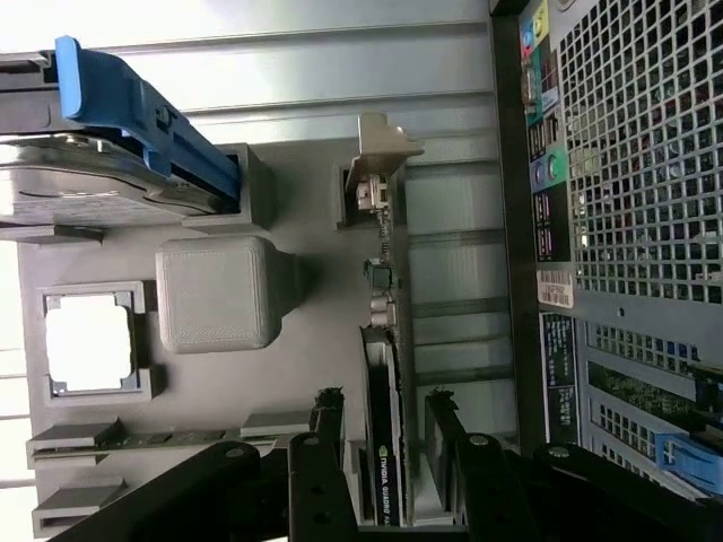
Operator: What's the camera depth reading for the gpu at (384, 480)?
Robot: approximately 178 millimeters
Operator: What's the camera depth reading for the holder tray at (305, 373)?
Robot: approximately 251 millimeters
Operator: What's the camera depth reading for the spot at pixel (646, 42)?
Robot: approximately 142 millimeters
